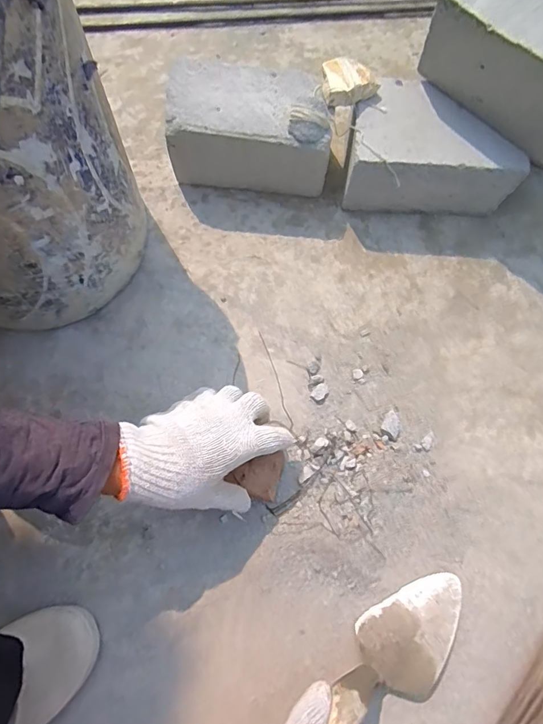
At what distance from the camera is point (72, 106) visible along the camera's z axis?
341 millimetres

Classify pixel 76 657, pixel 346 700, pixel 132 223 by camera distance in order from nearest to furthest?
pixel 346 700 → pixel 76 657 → pixel 132 223

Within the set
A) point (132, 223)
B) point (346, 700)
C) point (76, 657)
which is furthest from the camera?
point (132, 223)

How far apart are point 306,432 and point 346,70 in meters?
0.42

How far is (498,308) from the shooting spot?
561 mm

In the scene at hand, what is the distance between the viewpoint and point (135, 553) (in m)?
0.48

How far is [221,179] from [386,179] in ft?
0.70

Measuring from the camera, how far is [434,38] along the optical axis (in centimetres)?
46.8

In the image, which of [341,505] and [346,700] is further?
[341,505]

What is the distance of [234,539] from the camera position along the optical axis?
0.48m

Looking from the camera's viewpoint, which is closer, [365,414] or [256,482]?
[256,482]

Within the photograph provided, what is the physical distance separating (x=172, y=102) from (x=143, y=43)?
0.27m

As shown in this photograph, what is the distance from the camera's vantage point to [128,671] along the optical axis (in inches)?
17.73

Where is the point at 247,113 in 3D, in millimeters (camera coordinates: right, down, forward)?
(-27, -284, 500)

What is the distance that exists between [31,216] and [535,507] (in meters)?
0.59

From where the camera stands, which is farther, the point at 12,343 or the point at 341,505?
the point at 12,343

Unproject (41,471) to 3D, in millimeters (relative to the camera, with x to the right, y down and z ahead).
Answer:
(-159, 75, 307)

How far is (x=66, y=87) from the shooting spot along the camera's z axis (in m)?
0.33

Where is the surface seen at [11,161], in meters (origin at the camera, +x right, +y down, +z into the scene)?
(-0.187, -0.144, 0.315)

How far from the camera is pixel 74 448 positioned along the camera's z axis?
12.75 inches

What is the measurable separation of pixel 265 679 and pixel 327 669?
6.3 cm

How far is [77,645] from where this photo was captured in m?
0.43

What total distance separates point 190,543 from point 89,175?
0.38 meters
